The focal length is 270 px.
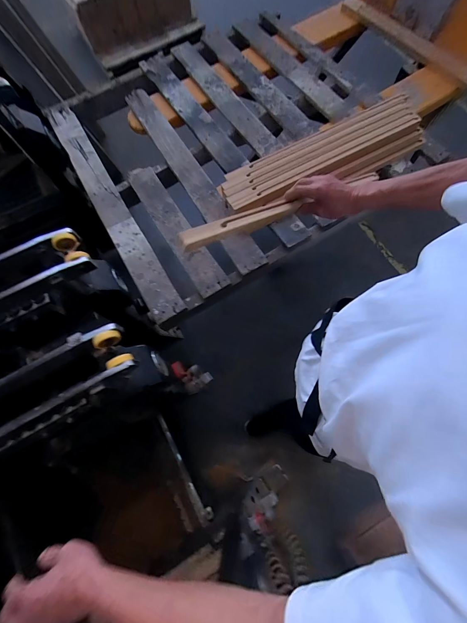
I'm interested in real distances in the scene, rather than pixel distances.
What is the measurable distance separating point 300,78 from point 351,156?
1.704ft

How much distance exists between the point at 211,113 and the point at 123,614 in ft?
4.323

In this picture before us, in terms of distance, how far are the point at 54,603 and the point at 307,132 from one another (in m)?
1.259

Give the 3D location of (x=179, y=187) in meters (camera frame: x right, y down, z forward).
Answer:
(-0.182, -0.428, 0.915)

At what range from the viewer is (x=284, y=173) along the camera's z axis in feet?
2.535

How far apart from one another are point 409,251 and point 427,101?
93.9 centimetres

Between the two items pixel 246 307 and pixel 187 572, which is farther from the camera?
pixel 246 307

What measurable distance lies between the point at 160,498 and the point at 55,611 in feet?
4.149

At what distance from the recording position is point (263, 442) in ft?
4.398

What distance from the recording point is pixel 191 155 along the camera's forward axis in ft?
3.063

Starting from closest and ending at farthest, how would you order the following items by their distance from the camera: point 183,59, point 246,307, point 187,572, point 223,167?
point 187,572
point 223,167
point 183,59
point 246,307

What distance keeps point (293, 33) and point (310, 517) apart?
2.133 meters

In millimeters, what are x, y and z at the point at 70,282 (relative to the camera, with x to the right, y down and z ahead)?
(-368, -68, 616)

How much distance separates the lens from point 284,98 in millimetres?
1024

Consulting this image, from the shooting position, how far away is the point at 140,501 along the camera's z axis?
1.461 meters

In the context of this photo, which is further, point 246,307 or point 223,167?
point 246,307

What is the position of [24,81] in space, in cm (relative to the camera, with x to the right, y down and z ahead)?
(-109.0, -120.9, 139.1)

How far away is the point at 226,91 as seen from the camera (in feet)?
3.466

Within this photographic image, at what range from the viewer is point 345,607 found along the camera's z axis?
21.2cm

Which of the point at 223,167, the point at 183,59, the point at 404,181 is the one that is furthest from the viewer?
the point at 183,59

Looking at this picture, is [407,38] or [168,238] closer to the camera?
[168,238]

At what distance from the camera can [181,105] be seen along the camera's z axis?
3.469 ft

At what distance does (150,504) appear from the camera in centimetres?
145.0
